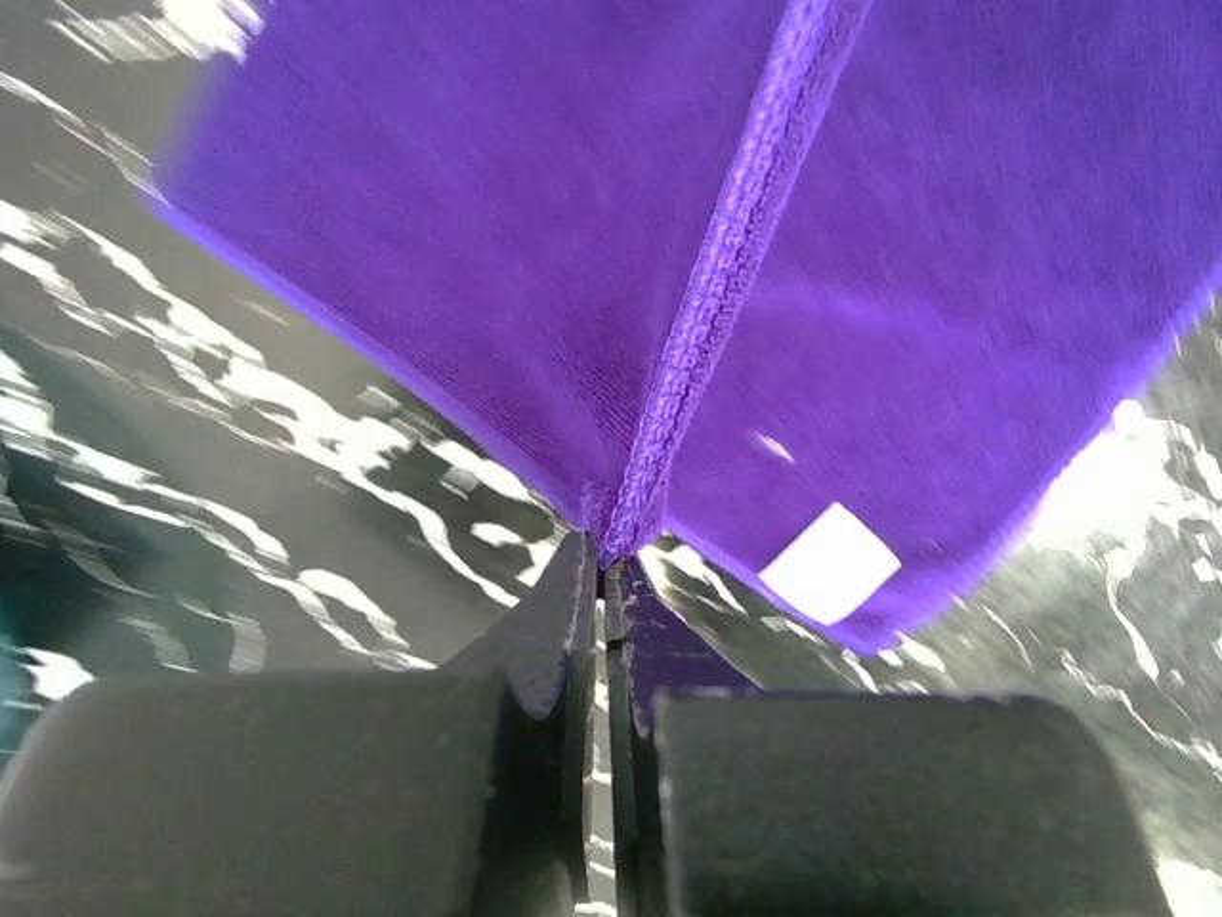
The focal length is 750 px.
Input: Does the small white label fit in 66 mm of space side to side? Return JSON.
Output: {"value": true}
